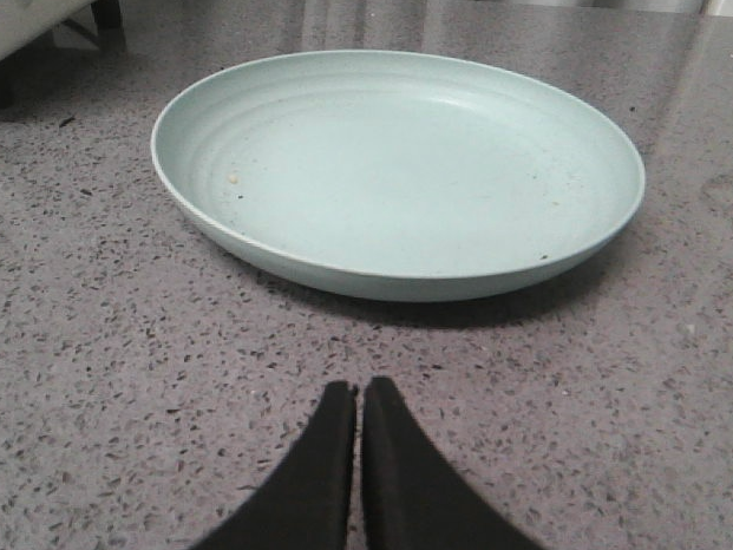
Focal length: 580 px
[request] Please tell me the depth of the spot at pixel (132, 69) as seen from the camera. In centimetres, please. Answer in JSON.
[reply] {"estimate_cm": 35.9}
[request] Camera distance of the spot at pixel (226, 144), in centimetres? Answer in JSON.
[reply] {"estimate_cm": 27.1}
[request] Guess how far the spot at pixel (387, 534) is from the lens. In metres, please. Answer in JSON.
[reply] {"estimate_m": 0.067}
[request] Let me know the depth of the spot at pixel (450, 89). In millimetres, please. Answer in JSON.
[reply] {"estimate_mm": 319}
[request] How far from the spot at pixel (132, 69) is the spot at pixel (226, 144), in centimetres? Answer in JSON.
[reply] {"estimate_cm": 13.5}
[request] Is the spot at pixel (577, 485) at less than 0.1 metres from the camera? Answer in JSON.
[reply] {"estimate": false}
